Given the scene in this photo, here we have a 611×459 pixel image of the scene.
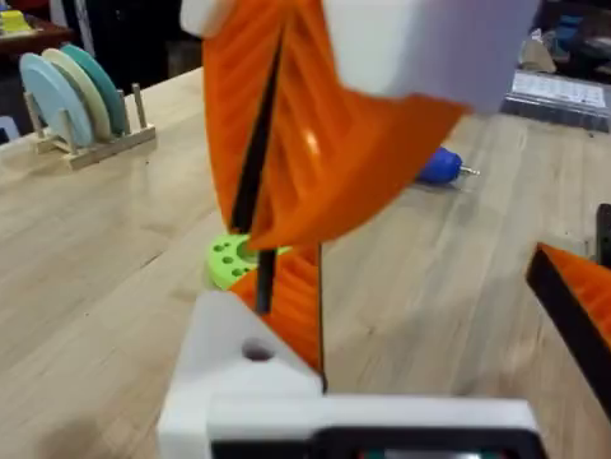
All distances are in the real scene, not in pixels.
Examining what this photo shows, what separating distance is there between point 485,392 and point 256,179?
27.9 cm

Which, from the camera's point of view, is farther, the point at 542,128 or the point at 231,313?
the point at 542,128

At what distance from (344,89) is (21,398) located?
0.324m

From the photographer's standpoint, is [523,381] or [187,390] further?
[523,381]

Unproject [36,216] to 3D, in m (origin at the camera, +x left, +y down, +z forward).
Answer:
(0.276, -0.014, 0.486)

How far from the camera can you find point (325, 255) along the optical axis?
454 mm

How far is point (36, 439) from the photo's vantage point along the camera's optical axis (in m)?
0.294

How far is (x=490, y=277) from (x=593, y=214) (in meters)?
0.204

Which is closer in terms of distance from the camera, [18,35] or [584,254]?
[584,254]

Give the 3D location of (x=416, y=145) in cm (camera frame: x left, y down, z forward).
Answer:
(-2.6, -1.9, 10.5)

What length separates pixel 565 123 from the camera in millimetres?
759

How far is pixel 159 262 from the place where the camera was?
43.6 cm

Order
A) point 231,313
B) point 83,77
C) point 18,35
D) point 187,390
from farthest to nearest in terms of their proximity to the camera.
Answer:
point 18,35
point 83,77
point 231,313
point 187,390

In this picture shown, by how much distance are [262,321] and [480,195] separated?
1.591 ft

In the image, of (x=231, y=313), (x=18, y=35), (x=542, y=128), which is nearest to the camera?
(x=231, y=313)

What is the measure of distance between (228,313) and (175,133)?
56.5 cm

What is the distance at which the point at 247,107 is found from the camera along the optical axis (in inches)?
5.67

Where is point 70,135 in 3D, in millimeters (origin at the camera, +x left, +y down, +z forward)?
(277, -110, 558)

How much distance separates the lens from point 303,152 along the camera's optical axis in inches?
4.71

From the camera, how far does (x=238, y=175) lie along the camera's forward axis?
14.7 centimetres

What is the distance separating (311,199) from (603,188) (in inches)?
24.31

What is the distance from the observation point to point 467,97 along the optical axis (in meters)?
0.099

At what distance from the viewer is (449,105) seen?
0.325 ft
